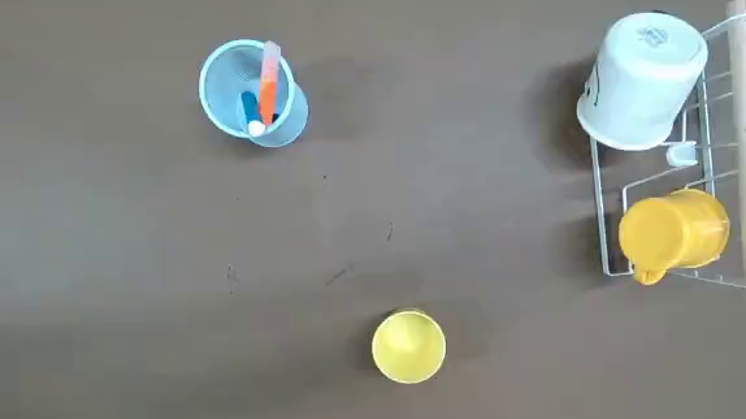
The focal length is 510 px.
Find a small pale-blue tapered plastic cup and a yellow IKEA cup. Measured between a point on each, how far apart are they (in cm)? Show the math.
Small pale-blue tapered plastic cup: at (229, 73), depth ≈ 49.6 cm
Yellow IKEA cup: at (680, 229), depth ≈ 42.5 cm
Offset in the image plane ≈ 44.0 cm
Depth offset = 49.6 − 42.5 = 7.1 cm
Total distance = √(offset in the image plane² + depth offset²) = √(44.0² + 7.1²) = 44.6 cm
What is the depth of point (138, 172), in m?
0.57
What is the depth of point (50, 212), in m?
0.57
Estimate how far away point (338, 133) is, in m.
0.57
